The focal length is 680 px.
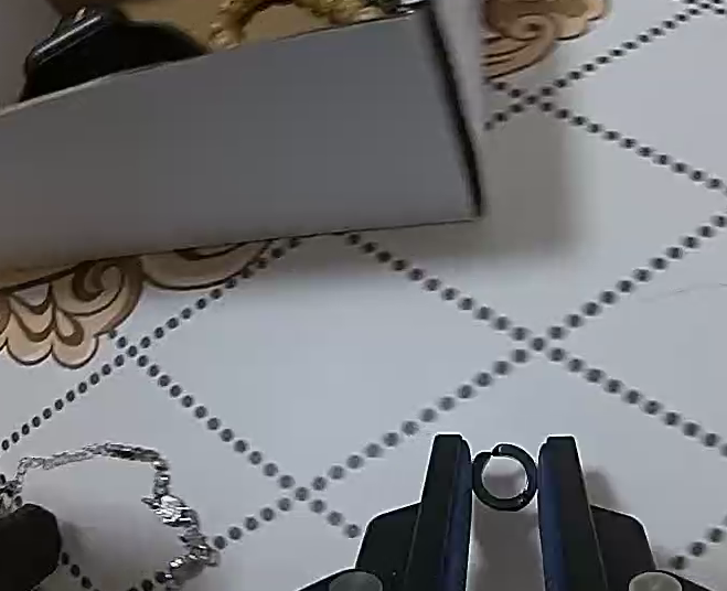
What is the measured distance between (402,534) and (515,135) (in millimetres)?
112

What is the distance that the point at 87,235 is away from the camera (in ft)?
0.58

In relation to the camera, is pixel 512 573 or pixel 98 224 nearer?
pixel 512 573

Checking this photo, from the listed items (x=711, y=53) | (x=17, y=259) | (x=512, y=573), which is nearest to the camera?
(x=512, y=573)

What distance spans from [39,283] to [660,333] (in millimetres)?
178

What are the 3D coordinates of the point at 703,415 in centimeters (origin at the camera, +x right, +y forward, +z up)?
(7.1, 12.9, -2.6)

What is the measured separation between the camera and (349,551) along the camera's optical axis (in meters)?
0.14

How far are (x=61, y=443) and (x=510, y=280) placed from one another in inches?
5.06

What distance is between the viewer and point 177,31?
0.624 feet

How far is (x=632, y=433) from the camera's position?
13.3cm

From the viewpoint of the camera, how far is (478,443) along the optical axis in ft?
0.47

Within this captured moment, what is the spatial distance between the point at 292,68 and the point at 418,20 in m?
0.02

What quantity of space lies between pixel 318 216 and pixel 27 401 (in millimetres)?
104

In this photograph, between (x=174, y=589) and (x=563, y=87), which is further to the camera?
(x=563, y=87)

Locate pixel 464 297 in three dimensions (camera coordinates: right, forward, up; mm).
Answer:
(23, 156, 0)

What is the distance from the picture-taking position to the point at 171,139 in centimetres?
13.5

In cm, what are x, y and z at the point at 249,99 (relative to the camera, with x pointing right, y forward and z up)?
(-2.2, 12.2, 3.6)

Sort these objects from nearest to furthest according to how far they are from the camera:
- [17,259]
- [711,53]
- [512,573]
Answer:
[512,573], [711,53], [17,259]

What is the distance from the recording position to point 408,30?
103 millimetres

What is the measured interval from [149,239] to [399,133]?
0.08 metres

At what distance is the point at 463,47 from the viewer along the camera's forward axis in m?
0.12

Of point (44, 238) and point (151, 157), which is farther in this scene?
point (44, 238)

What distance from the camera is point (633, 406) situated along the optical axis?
135mm
